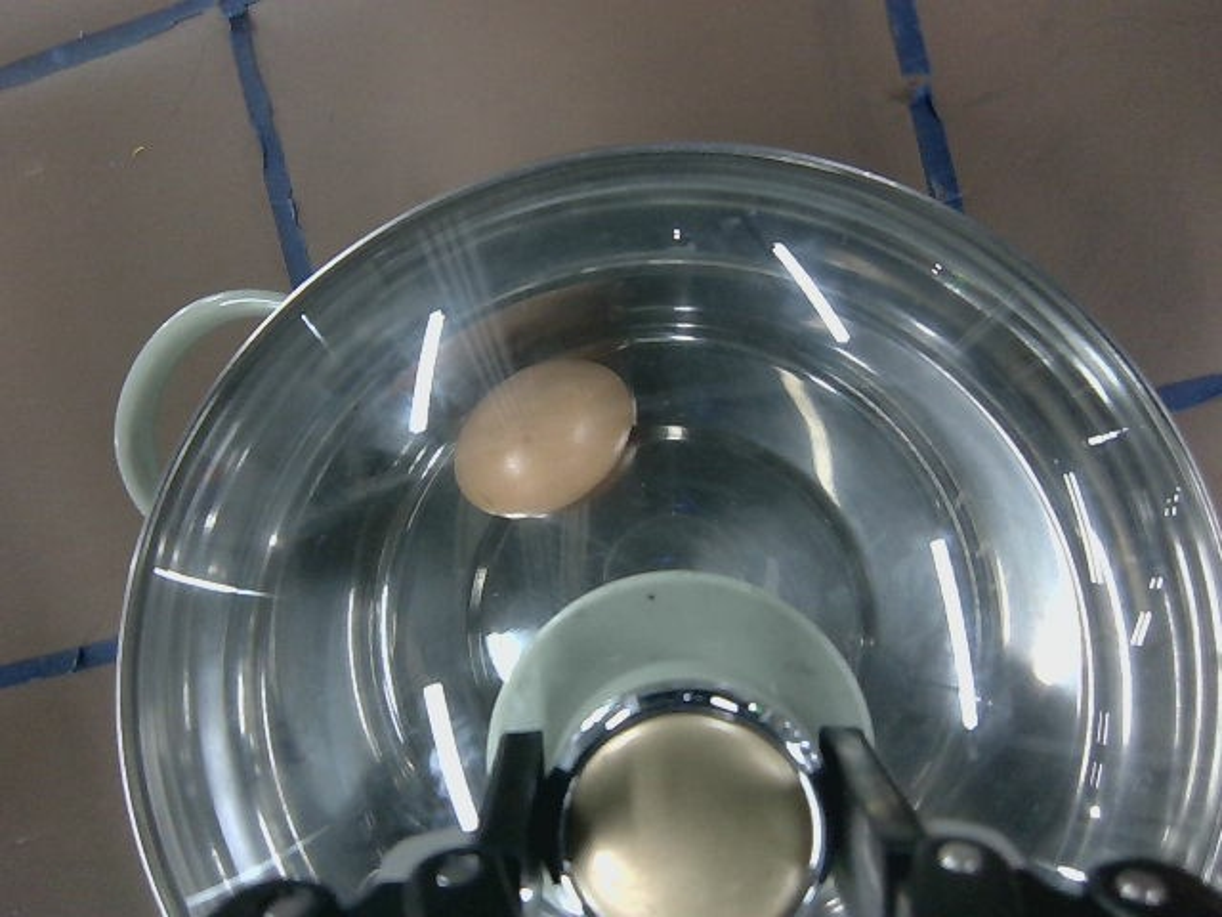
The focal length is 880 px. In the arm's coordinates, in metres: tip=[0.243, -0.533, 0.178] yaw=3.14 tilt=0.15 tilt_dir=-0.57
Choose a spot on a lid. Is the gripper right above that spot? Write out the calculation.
Lid: at (860, 419)
Where the gripper would land: (682, 784)
Offset right in the picture ≈ 0.044 m
Offset up in the picture ≈ 0.067 m
Picture right, in the arm's axes = (cos(yaw), sin(yaw)) = (cos(3.14), sin(3.14)) = (-1.000, 0.002)
Picture up, in the arm's axes = (-sin(yaw), cos(yaw)) = (-0.002, -1.000)
Move = offset right × picture right + offset up × picture up = 0.044 × (-1.000, 0.002) + 0.067 × (-0.002, -1.000) = (-0.044, -0.067) m
Target = tip + move = (0.243, -0.533) + (-0.044, -0.067) = (0.199, -0.600) m
Distance to move = √((-0.044)² + (-0.067)²) = 0.080 m
Lined up (within 0.02 m)? 0.080 ≥ 0.02, so no
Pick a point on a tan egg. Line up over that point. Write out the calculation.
Tan egg: at (545, 438)
Where the gripper would land: (682, 784)
Offset right in the picture ≈ -0.044 m
Offset up in the picture ≈ 0.064 m
Picture right, in the arm's axes = (cos(yaw), sin(yaw)) = (cos(3.14), sin(3.14)) = (-1.000, 0.002)
Picture up, in the arm's axes = (-sin(yaw), cos(yaw)) = (-0.002, -1.000)
Move = offset right × picture right + offset up × picture up = -0.044 × (-1.000, 0.002) + 0.064 × (-0.002, -1.000) = (0.044, -0.064) m
Target = tip + move = (0.243, -0.533) + (0.044, -0.064) = (0.287, -0.597) m
Distance to move = √(0.044² + (-0.064)²) = 0.078 m
Lined up before the move (within 0.02 m)? 0.078 ≥ 0.02, so no
